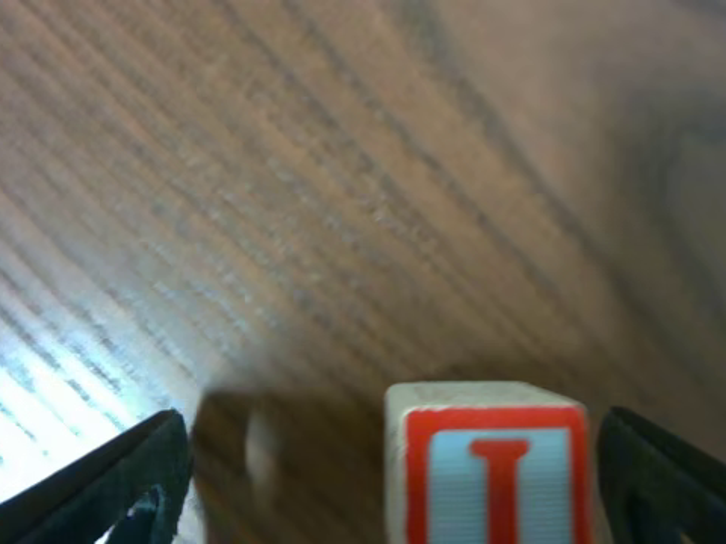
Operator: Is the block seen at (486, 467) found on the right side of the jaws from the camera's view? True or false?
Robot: true
